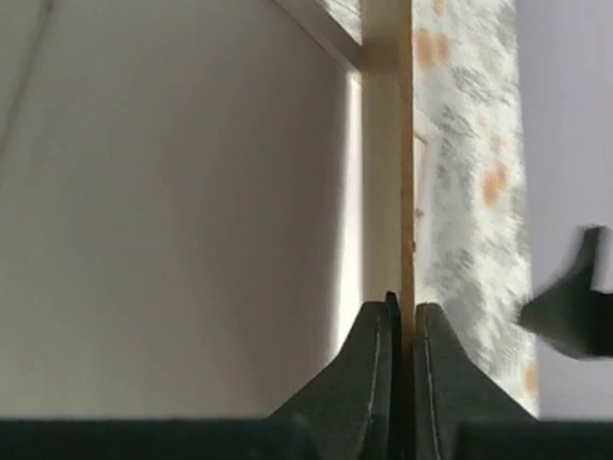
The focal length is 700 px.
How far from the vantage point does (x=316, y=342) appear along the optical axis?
44.1cm

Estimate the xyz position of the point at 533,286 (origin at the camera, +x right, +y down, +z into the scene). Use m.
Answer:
(0.279, 0.070, 0.825)

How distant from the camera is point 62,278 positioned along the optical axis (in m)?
0.301

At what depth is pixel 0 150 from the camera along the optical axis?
0.926 feet

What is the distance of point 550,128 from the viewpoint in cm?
81.7

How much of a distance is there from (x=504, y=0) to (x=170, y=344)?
1.917ft

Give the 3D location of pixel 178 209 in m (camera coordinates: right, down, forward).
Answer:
(-0.061, -0.010, 0.353)

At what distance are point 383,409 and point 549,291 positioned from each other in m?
0.395

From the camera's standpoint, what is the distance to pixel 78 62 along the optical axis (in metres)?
0.311

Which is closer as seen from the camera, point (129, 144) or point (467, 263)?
point (129, 144)

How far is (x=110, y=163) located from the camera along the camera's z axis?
32.2cm

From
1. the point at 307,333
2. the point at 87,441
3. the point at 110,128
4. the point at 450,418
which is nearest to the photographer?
the point at 87,441

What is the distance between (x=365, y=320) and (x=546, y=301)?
1.156ft

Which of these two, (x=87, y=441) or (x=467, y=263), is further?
(x=467, y=263)

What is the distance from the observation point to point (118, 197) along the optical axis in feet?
1.068

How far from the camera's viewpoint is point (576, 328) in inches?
17.86

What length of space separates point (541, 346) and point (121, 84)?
27.14 inches

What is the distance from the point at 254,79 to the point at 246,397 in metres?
0.176

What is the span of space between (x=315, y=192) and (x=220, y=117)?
9.2cm

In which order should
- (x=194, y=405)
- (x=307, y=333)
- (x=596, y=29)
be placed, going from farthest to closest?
(x=596, y=29)
(x=307, y=333)
(x=194, y=405)

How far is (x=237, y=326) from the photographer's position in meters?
0.384

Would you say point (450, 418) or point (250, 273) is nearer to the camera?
point (450, 418)

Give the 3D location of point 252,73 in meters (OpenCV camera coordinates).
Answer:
(-0.029, -0.088, 0.400)
